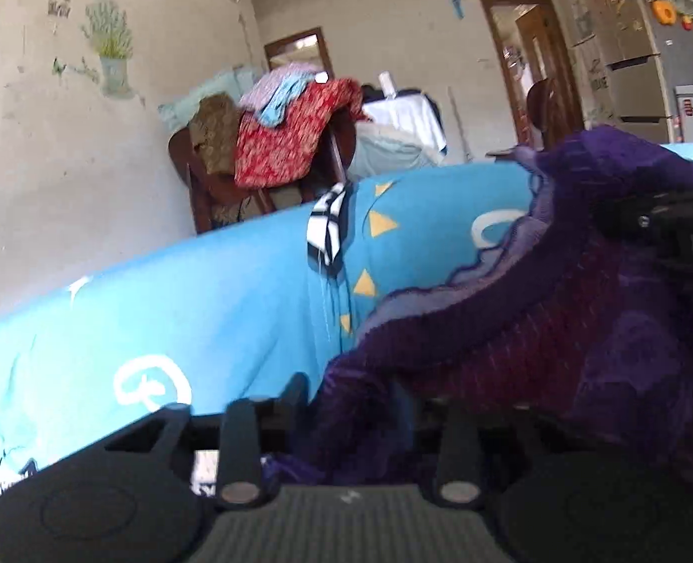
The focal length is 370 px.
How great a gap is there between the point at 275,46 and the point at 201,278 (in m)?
3.984

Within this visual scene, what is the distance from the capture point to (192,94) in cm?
107.4

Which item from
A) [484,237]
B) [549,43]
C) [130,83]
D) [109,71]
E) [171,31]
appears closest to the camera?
[484,237]

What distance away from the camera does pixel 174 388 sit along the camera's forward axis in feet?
0.844

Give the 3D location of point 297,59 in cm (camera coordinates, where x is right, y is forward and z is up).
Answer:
(-52.9, 351.0, 241.0)

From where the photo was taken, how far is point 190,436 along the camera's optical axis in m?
0.083

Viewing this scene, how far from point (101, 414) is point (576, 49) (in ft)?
10.946

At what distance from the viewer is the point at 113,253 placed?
950 millimetres

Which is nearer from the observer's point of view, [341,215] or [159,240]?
[341,215]

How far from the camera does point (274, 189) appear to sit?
48.24 inches

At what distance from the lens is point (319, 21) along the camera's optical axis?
10.308ft

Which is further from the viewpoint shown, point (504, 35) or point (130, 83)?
point (504, 35)

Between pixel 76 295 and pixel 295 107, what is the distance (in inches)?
34.97

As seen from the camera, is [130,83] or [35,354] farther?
[130,83]

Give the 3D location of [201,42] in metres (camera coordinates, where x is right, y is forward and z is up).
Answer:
(-0.776, 1.591, 1.288)

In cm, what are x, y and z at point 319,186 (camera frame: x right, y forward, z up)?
(-8.8, 117.3, 30.6)

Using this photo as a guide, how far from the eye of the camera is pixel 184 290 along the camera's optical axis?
264 millimetres

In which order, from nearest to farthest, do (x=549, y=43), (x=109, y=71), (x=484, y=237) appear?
(x=484, y=237) < (x=109, y=71) < (x=549, y=43)

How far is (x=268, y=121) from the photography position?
106.1 centimetres

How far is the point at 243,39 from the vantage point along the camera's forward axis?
214.6cm

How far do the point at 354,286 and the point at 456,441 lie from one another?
0.187m

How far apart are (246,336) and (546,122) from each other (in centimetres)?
206.3

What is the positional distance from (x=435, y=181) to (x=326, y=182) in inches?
36.16
